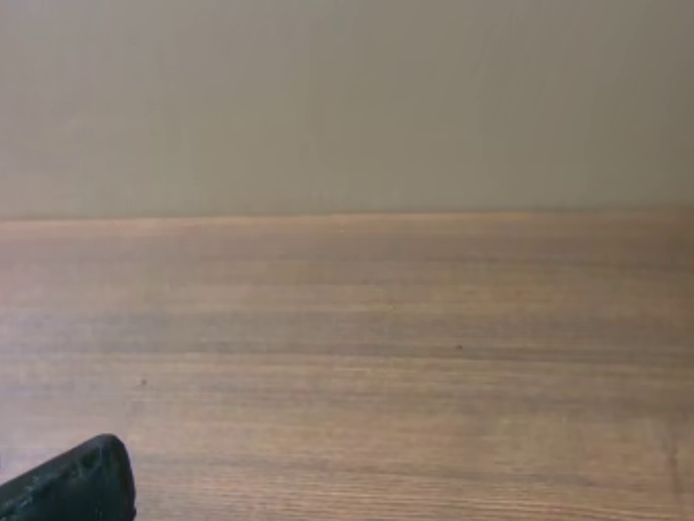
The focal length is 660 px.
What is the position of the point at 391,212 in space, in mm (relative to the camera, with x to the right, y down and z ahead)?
(46, -47, 649)

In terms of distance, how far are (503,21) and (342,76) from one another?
15.2 centimetres

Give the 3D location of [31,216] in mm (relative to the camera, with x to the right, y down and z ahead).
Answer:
(-330, -48, 762)

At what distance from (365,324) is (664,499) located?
0.24m

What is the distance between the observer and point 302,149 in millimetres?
643

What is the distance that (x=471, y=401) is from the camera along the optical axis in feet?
1.27

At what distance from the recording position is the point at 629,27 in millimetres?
511

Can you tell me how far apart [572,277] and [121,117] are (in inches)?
17.99

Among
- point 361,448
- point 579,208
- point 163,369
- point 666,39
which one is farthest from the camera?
point 579,208

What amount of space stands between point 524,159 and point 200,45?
313 millimetres

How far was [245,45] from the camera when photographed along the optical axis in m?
0.61

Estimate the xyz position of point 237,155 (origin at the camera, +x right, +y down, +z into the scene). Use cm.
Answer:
(-10.4, -10.3, 66.5)

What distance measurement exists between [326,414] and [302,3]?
35.9 cm

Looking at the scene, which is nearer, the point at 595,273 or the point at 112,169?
the point at 595,273

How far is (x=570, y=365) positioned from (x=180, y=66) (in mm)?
447

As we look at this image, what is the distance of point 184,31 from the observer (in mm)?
615

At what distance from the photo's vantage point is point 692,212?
0.56m

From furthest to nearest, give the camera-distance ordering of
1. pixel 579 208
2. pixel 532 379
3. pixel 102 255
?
pixel 102 255 → pixel 579 208 → pixel 532 379

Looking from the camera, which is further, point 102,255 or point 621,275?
point 102,255

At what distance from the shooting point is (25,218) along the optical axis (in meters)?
0.77

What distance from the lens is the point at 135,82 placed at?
65.2 centimetres

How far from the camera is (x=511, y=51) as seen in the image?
0.55 m

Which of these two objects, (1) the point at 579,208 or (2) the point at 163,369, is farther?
(1) the point at 579,208
